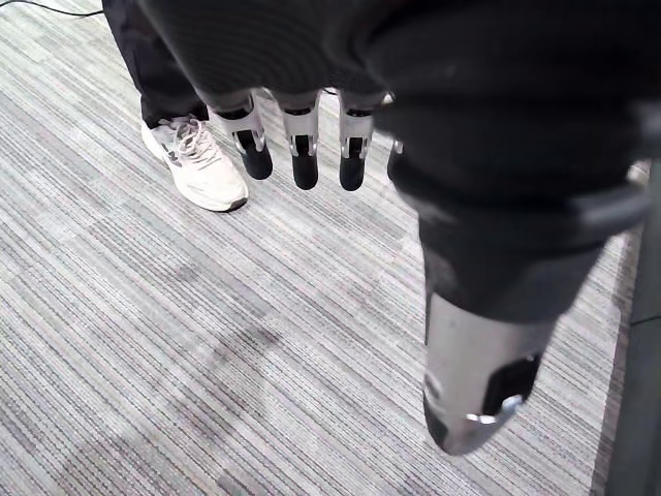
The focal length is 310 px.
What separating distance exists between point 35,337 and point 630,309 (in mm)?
1054

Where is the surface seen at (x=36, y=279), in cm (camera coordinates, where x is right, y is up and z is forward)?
(-47.2, -3.4, 48.1)

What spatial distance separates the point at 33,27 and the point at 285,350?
1.032m

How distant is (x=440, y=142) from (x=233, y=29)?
0.051 m

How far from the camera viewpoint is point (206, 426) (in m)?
0.433

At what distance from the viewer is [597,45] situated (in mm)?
45

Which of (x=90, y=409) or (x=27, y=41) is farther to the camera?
(x=27, y=41)

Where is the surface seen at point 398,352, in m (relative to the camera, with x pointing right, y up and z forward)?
(0.096, -0.162, 0.534)

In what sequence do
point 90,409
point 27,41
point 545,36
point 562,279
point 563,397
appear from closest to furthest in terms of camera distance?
1. point 545,36
2. point 562,279
3. point 90,409
4. point 563,397
5. point 27,41

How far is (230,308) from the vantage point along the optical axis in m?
0.516

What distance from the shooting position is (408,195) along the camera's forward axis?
7.3cm

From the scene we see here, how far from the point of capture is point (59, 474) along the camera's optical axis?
1.240ft

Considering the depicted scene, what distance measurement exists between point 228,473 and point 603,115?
51.3 centimetres

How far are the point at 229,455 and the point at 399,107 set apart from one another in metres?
0.494

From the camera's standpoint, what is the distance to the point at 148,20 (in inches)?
16.82

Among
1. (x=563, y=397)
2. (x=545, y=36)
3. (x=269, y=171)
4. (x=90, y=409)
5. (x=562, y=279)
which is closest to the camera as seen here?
(x=545, y=36)

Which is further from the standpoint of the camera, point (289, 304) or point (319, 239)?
point (319, 239)

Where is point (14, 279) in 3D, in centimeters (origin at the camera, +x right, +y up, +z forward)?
(-50.2, -3.3, 47.5)

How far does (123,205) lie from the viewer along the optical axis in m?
0.569

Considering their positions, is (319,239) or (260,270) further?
(319,239)

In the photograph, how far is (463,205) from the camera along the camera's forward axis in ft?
0.210

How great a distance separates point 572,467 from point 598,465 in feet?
0.131

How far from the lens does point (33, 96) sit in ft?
2.143
